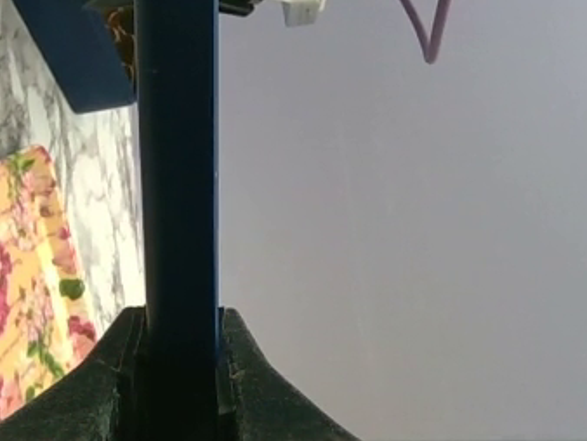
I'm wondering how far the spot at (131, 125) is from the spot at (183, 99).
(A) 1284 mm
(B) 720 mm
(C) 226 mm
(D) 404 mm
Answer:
B
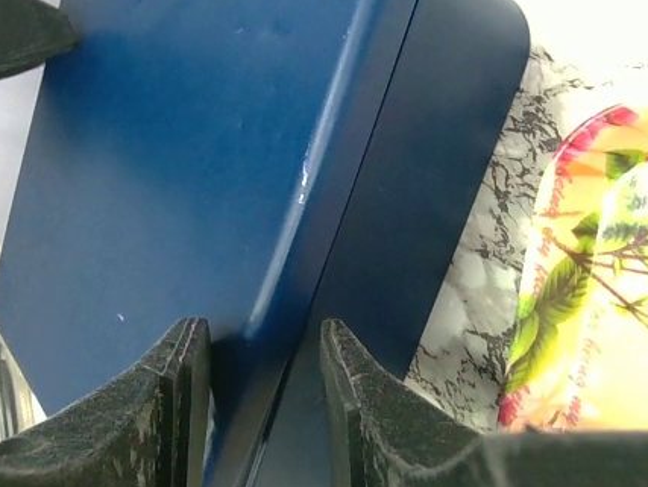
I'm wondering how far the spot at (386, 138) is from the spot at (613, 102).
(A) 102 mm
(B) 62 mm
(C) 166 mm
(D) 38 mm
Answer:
B
